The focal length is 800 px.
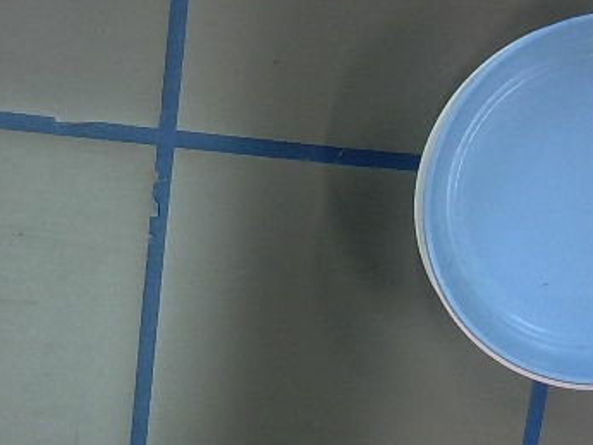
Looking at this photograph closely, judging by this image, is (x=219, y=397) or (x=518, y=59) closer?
(x=518, y=59)

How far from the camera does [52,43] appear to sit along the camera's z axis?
44.4cm

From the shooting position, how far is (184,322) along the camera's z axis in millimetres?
475

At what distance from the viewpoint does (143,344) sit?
0.47m

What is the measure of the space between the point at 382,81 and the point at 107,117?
0.523 ft

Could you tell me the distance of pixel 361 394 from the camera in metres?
0.49

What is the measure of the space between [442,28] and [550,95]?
7.2 cm

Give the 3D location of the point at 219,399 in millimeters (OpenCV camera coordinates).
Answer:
(-47, 108, 484)

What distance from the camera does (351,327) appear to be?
19.04 inches

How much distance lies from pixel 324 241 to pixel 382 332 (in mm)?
67

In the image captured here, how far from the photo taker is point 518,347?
463mm

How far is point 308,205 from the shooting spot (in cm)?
47.0

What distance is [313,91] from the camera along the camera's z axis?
18.08 inches

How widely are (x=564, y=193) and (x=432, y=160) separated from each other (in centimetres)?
8.7

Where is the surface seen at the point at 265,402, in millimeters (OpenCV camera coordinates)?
(-19, 111, 487)

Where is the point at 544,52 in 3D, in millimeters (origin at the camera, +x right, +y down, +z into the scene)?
(134, -93, 442)

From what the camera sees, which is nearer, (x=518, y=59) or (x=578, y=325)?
(x=518, y=59)

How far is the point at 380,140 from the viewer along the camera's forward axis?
0.47 metres

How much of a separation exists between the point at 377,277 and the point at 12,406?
23.5cm

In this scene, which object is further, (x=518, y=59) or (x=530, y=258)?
(x=530, y=258)

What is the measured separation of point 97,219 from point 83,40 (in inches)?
4.04
